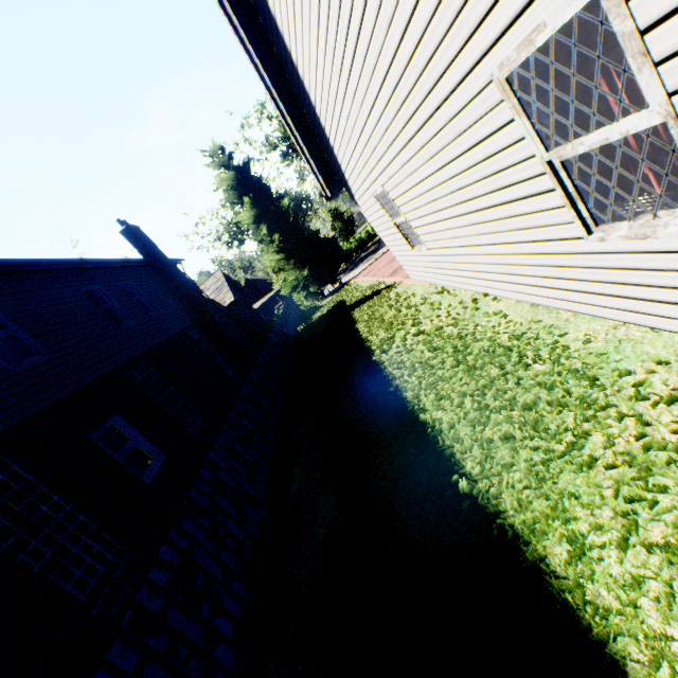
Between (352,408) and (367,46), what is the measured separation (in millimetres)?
4529

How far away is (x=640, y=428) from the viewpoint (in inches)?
93.3

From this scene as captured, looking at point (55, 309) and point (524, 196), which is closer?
point (524, 196)

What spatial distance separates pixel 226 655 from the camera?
2982 millimetres

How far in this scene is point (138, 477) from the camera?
7.36 metres

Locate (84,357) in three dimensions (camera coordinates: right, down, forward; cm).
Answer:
(-634, 46, 844)

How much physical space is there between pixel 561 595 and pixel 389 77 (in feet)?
15.6

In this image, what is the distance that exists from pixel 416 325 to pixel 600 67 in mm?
4589

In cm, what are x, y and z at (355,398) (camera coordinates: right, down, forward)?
(27, 98, 557)

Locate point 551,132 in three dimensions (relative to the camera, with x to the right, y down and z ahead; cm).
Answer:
(169, -164, 270)

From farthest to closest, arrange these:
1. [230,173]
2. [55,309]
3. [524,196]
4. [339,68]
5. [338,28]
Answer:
[230,173]
[55,309]
[339,68]
[338,28]
[524,196]

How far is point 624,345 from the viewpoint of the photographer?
3.07m

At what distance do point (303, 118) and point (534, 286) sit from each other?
6207 mm

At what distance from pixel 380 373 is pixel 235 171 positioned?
24.8m

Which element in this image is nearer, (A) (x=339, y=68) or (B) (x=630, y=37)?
(B) (x=630, y=37)

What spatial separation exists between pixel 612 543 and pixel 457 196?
12.5 ft

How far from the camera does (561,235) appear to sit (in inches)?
124

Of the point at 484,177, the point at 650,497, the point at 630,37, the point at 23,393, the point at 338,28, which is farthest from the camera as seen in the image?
the point at 23,393

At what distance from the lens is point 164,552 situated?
3166 millimetres

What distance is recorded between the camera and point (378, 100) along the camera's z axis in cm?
428

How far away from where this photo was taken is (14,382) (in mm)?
6508

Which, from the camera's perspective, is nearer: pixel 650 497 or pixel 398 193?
pixel 650 497

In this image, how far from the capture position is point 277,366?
10266 mm
